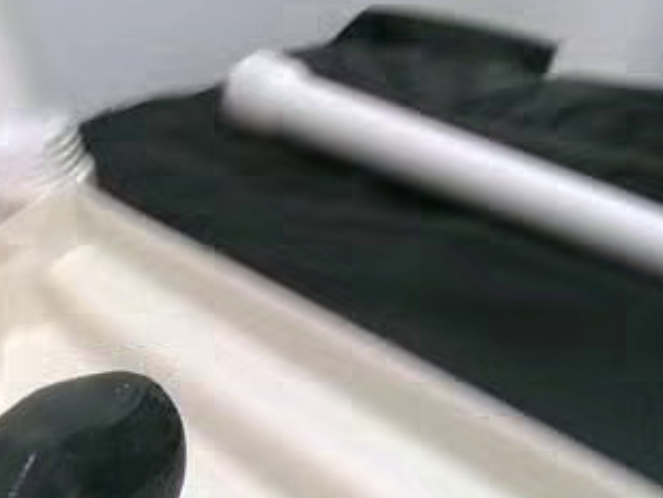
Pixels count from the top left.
- Checking: how far is the spot at <526, 471> from my camera right now, in meters?
- 0.23 meters.
- depth check: the spot at <533, 235> beyond the spot at <355, 486>? (Y/N)
- Y.
- Does the spot at <69, 230> appear closer to the camera than the spot at <337, 333> in this picture? (Y/N)
- N.
- Any idea how far the spot at <355, 486> is from the spot at <337, 333>, in meters?
- 0.06 meters.
- Give me the depth of the spot at <170, 406>. (Unit: meters)
- 0.10 meters.
